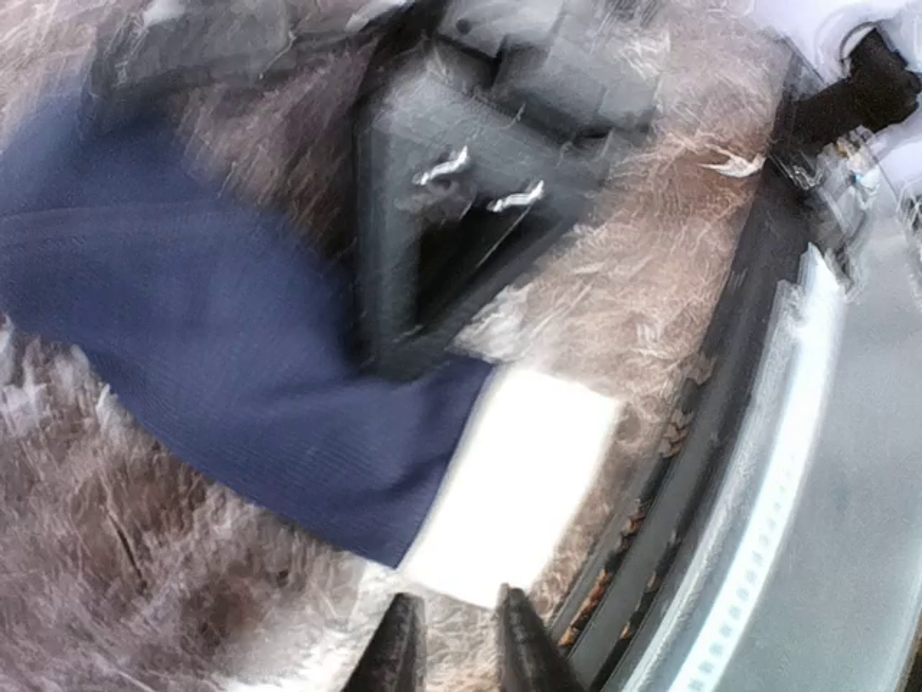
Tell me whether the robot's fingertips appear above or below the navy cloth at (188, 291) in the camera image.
below
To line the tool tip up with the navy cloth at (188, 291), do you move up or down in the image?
up
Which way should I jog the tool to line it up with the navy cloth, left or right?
left
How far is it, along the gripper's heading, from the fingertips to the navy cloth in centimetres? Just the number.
6.9
